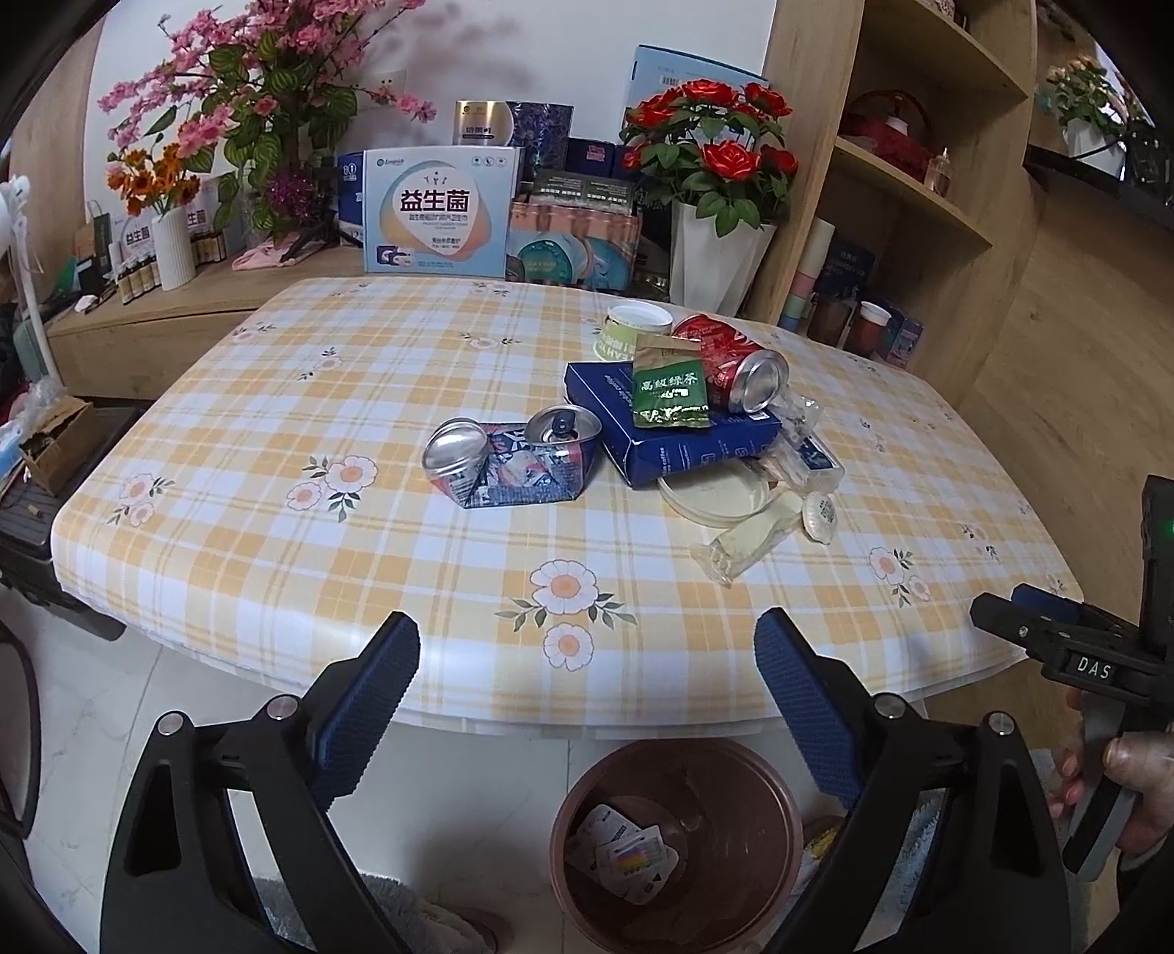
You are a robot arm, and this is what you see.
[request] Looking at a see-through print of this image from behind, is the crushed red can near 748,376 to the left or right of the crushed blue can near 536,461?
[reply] Left
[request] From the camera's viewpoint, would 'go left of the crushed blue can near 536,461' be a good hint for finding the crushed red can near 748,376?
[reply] No
